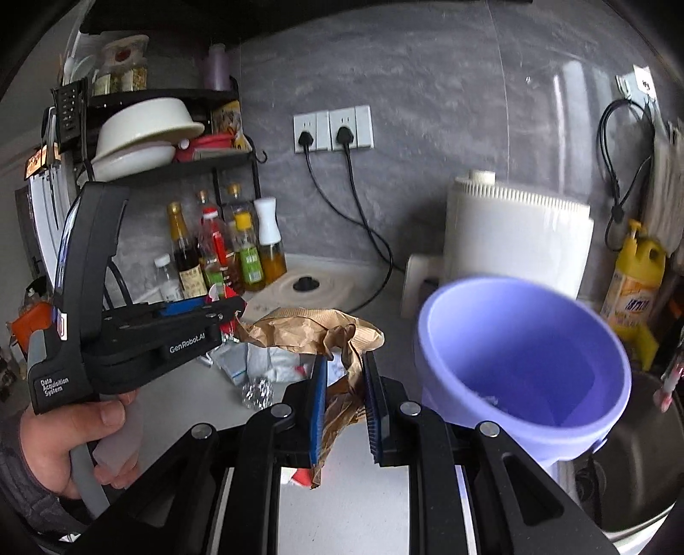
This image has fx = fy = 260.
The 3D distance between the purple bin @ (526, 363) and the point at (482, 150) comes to 37 centimetres.
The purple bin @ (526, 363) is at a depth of 25 centimetres.
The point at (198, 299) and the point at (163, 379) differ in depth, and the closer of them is the point at (198, 299).
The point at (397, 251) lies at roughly 54 centimetres from the camera.
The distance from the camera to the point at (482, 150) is 37 centimetres.
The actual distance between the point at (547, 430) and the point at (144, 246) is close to 72 centimetres.
